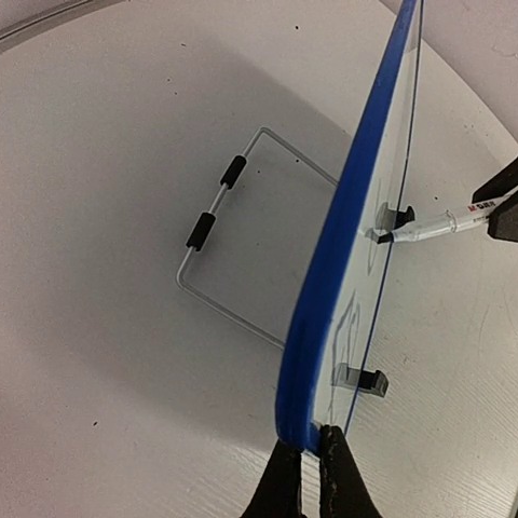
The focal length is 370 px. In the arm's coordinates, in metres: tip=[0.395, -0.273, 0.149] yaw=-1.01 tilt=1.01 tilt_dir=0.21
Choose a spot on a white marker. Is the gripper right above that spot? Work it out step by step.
White marker: pixel (471, 216)
Where the gripper would land: (206, 427)
Offset right in the image ≈ 0.071 m
Offset up in the image ≈ 0.087 m
Image right, in the arm's axes = (cos(yaw), sin(yaw)) = (cos(-1.01), sin(-1.01)) = (0.532, -0.847)
Image up, in the arm's axes = (-sin(yaw), cos(yaw)) = (0.847, 0.532)
Move = offset right × image right + offset up × image up = 0.071 × (0.532, -0.847) + 0.087 × (0.847, 0.532) = (0.111, -0.014) m
New position = tip + move = (0.395, -0.273) + (0.111, -0.014) = (0.506, -0.287) m
Distance to move = √(0.111² + (-0.014)²) = 0.112 m
Lined up (within 0.02 m)? 0.112 ≥ 0.02, so no
